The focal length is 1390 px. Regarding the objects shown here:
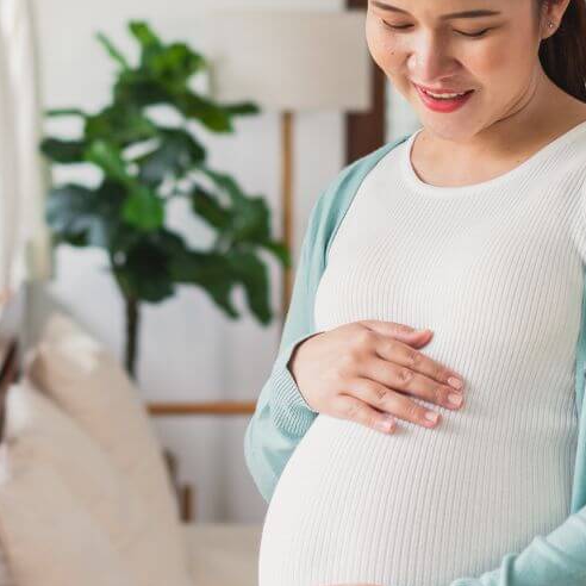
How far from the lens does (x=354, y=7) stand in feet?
15.9

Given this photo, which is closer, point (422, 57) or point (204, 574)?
point (422, 57)

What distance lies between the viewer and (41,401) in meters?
2.91

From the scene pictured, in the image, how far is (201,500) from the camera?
495 cm

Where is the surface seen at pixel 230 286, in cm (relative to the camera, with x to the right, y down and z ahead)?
(-19, -2, 414)

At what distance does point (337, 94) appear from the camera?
4334 mm

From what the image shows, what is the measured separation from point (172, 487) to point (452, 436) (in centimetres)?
266

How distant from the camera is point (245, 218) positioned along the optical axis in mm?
4259

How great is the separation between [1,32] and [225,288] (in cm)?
106

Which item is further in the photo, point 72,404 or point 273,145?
point 273,145

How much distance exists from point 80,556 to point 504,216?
124 cm

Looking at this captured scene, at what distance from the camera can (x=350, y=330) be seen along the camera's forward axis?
4.06ft

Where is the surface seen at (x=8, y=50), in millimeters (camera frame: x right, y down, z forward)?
(-821, -700, 3980)

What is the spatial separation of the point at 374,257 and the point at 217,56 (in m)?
3.11

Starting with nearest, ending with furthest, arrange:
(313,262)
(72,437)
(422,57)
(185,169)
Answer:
(422,57), (313,262), (72,437), (185,169)

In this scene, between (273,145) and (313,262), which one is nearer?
(313,262)

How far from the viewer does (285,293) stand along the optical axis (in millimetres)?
4796

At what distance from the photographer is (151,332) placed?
483 centimetres

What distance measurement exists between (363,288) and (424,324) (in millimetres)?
78

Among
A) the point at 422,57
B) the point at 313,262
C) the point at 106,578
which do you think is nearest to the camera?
the point at 422,57

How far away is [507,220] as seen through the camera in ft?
3.91

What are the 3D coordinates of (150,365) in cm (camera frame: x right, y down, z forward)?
(-50, 25, 486)

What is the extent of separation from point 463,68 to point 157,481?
2242mm
